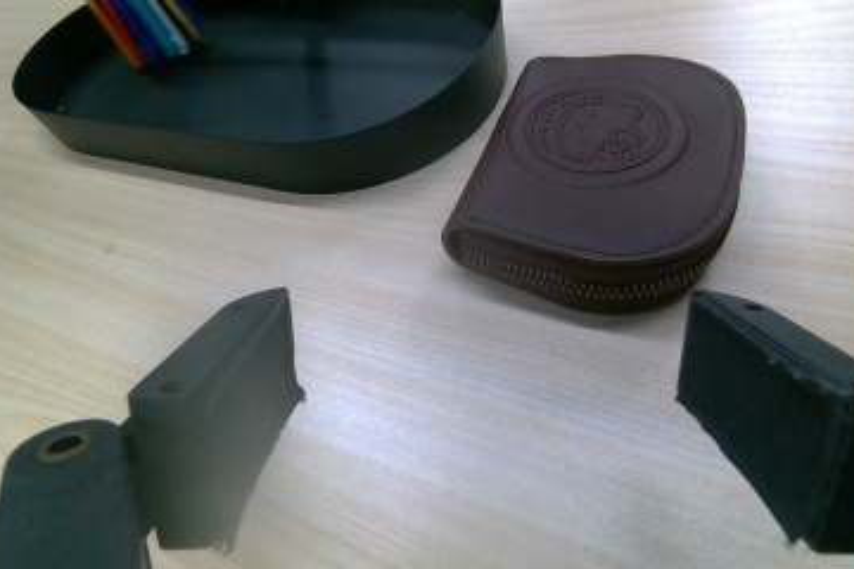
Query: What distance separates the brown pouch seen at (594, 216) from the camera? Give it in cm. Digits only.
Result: 15.7
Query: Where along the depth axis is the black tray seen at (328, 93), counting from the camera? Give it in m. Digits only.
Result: 0.270
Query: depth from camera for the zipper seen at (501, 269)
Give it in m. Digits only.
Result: 0.170
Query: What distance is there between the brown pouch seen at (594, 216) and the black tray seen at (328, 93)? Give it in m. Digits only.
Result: 0.173
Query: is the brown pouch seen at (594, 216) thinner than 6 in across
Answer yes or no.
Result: yes
